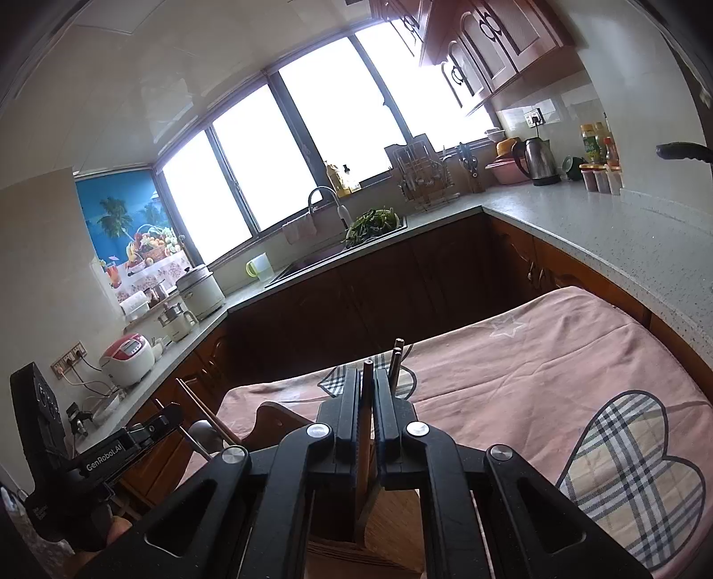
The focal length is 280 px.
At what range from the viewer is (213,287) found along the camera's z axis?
5.129 ft

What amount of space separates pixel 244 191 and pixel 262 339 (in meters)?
1.219

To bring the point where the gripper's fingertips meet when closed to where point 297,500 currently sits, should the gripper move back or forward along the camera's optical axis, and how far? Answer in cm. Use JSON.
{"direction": "back", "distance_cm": 8.0}

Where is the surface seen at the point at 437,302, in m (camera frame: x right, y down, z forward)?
(0.355, -0.016, 1.269)

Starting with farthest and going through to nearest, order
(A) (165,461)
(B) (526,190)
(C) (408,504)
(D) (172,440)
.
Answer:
(B) (526,190)
(D) (172,440)
(A) (165,461)
(C) (408,504)

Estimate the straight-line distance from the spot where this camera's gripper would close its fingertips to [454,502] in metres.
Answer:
0.084

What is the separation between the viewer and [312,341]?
1452 mm

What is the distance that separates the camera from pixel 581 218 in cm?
49.8

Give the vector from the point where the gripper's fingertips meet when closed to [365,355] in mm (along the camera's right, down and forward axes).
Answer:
(16, 228, 1322)

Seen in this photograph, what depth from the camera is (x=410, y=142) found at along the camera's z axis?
1.336 m

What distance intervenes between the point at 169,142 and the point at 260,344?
6.529 ft

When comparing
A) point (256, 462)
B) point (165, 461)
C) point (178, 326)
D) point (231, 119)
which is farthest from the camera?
point (231, 119)

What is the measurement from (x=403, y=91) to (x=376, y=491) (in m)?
2.077

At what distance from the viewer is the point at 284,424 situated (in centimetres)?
17.2

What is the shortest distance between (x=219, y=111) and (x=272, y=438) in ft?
7.849

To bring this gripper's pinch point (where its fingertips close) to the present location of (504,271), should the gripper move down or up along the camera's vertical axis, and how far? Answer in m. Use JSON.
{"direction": "up", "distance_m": 0.183}

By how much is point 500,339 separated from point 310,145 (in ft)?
6.049

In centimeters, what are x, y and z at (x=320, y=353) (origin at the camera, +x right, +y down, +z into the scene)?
(-22.9, 26.5, 148.1)

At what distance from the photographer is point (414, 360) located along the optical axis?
1.460ft

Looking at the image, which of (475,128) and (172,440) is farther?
(475,128)

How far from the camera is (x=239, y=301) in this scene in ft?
4.747

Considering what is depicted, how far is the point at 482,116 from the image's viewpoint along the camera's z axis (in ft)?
4.635

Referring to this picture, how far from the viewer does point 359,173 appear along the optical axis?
1.735 meters

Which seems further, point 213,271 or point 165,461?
point 213,271

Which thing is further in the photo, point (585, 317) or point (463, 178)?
point (463, 178)

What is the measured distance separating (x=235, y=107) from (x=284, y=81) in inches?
17.64

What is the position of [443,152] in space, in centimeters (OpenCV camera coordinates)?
(46.7, -88.2, 136.3)
